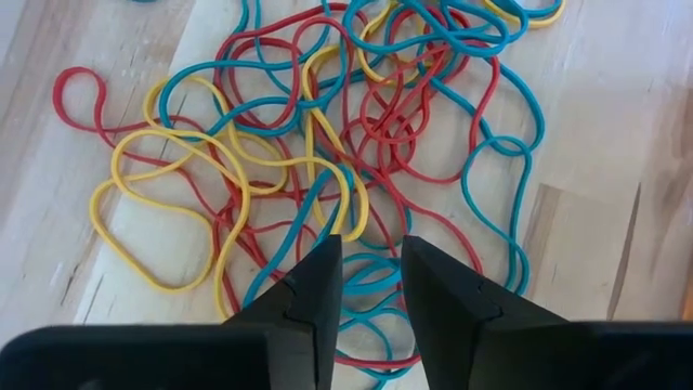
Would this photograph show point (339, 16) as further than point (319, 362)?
Yes

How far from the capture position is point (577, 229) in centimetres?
15.6

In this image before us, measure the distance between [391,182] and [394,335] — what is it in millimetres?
65

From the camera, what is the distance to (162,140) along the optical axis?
0.157m

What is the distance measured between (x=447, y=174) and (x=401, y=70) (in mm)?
51

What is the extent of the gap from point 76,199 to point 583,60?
0.238 m

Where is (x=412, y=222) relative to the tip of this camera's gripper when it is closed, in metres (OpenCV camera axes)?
(0.019, -0.006, 0.046)

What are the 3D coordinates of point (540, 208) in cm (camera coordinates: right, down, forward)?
(8.7, 0.7, 15.6)

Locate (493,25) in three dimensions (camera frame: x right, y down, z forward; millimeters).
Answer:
(68, -76, 160)

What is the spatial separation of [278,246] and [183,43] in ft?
0.338

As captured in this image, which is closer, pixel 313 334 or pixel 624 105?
pixel 313 334

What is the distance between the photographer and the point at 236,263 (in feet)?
0.500

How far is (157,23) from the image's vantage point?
16.3 centimetres

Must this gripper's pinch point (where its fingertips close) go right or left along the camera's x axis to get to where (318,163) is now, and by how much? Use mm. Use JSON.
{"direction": "left", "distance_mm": 22}

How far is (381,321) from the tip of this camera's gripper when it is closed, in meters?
0.055

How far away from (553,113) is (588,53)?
0.111 ft

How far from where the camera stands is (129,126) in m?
0.158

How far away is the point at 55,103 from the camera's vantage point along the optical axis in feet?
0.517

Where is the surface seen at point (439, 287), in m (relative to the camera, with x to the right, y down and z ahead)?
(0.021, 0.021, 0.078)

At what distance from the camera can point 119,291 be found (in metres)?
0.152

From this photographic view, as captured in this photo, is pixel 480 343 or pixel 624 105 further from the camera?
pixel 624 105

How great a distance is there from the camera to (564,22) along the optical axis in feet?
0.539

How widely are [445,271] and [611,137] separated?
133 mm

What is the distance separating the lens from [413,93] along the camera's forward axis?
0.516ft

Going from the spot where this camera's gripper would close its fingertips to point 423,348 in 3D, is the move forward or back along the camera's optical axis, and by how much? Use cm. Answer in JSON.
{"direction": "back", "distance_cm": 2.2}
